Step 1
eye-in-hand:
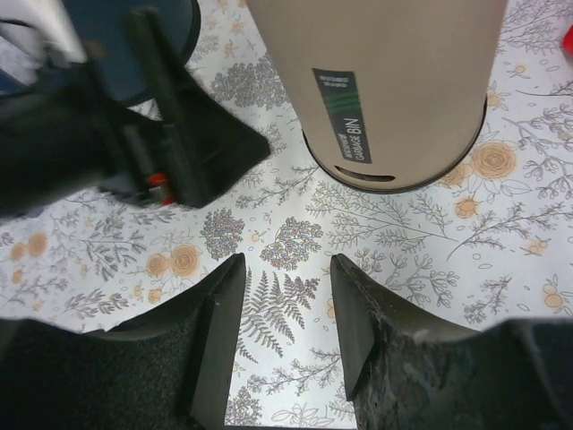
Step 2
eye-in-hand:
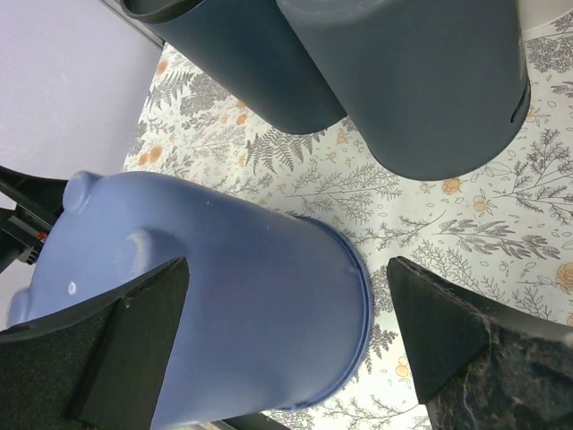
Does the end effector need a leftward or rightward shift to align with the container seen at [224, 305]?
Left

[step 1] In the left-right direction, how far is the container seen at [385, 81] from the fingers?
Right 5.7 centimetres

